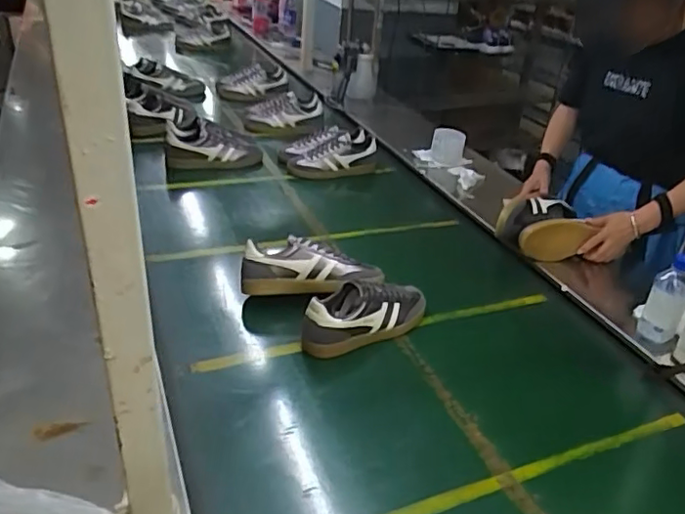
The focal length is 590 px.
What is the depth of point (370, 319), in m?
0.99
